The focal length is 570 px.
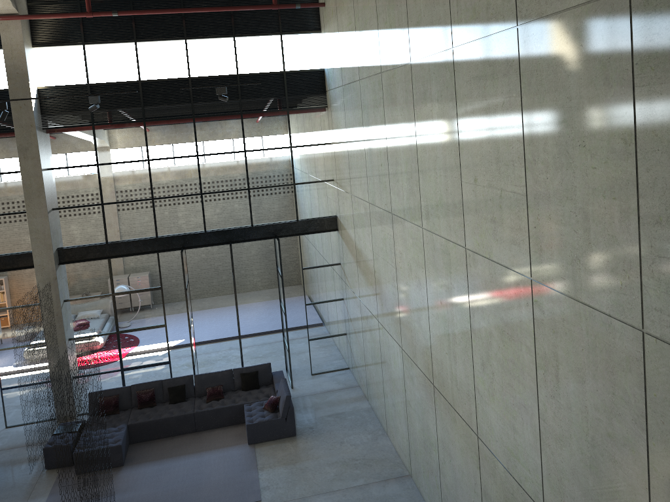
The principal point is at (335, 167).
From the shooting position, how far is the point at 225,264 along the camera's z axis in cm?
2127

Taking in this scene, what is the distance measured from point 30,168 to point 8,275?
2477 mm

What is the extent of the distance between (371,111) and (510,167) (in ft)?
15.6

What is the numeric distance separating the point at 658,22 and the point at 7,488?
12.5 meters

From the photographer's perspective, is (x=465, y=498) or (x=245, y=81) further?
(x=245, y=81)

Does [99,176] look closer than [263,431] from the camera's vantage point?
No

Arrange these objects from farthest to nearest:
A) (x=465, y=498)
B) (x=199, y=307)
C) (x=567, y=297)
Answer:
1. (x=199, y=307)
2. (x=465, y=498)
3. (x=567, y=297)

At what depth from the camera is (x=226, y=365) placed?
1505 centimetres

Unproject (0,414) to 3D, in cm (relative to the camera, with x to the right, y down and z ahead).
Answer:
(-777, 574, 1334)

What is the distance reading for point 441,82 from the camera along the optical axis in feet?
22.4

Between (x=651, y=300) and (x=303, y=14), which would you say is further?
(x=303, y=14)

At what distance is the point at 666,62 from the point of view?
11.4 feet

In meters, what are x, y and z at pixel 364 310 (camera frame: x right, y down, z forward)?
(0.62, 2.98, 11.95)

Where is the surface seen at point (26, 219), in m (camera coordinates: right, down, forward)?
(-6.70, 1.13, 12.47)

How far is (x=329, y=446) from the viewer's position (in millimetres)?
10892

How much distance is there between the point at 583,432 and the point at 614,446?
1.24 ft

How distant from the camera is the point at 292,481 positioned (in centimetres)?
993

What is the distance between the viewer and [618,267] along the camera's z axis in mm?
4073

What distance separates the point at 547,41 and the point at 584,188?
1.23 m

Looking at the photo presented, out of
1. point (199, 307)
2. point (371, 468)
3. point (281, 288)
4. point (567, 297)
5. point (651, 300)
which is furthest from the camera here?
point (199, 307)

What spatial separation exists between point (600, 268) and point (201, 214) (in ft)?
33.8

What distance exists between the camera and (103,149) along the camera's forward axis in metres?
12.7

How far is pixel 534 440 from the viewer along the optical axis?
5501mm
